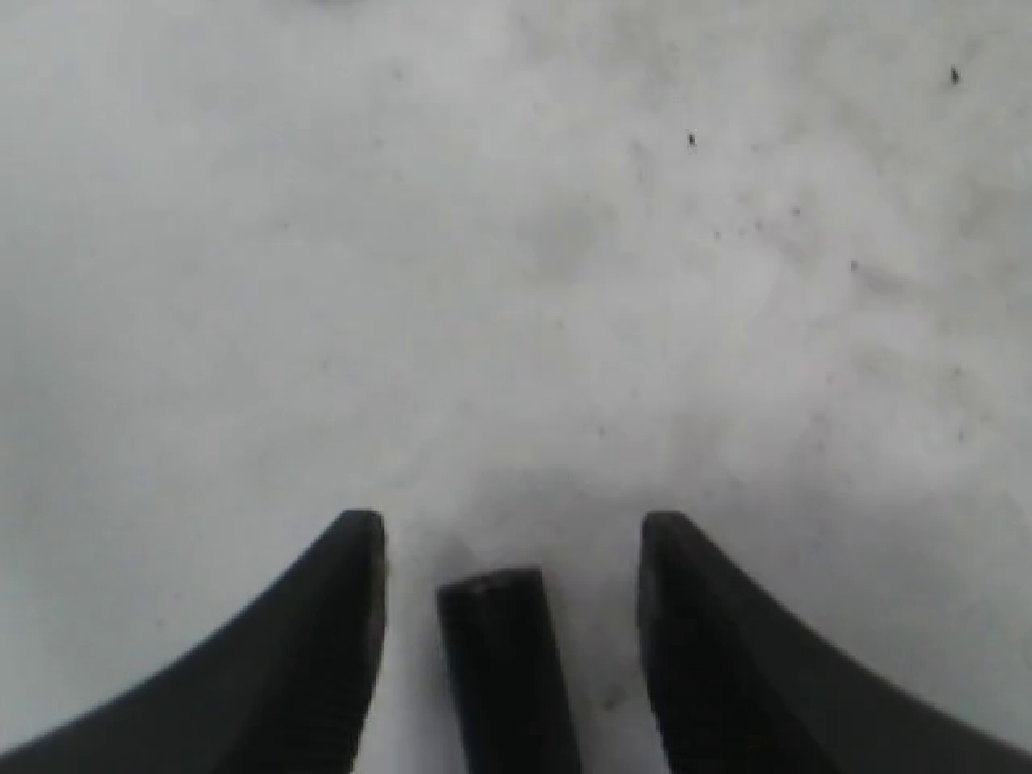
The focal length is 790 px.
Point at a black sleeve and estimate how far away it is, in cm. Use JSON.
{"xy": [508, 669], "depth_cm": 13.0}
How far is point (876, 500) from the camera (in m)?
0.135
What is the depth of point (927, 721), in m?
0.069
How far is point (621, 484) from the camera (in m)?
0.141
